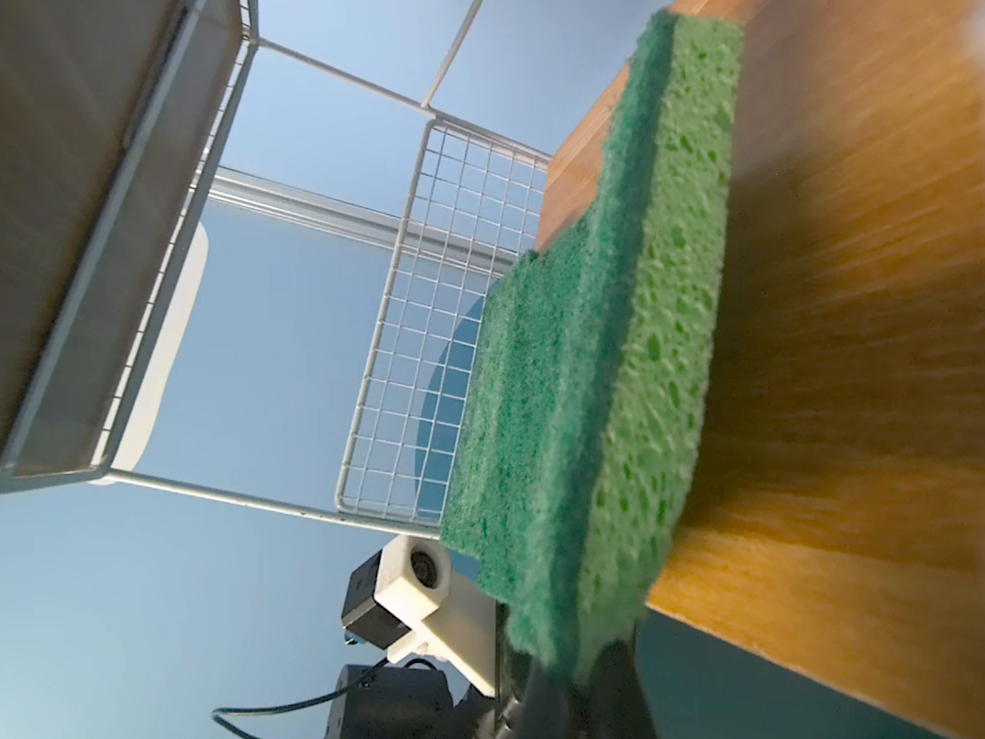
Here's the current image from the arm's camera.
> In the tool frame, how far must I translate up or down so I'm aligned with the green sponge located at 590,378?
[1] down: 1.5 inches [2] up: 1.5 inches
[2]
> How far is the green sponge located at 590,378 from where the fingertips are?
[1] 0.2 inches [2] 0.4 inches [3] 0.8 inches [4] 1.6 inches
[4]
